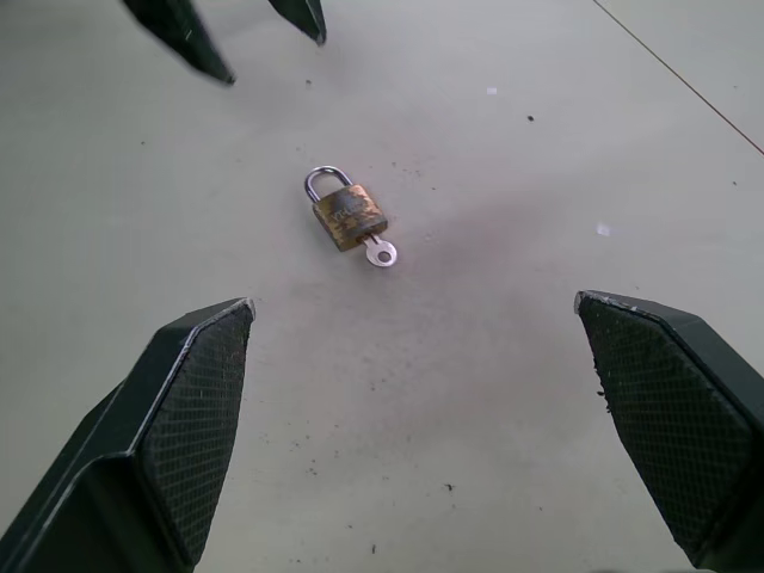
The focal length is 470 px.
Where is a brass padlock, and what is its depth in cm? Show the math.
Pixel: (349, 214)
Opposite edges: (329, 233), (374, 202)
Size in the image = sqrt((374 - 329)**2 + (233 - 202)**2) = 55 px
Physical size ~ 2.4 cm
Distance = focal length * physical size / size in the image = 470 * 2.4 / 55 = 20.5 cm
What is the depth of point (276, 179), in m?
0.216
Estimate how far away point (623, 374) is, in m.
0.084
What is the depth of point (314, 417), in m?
0.162
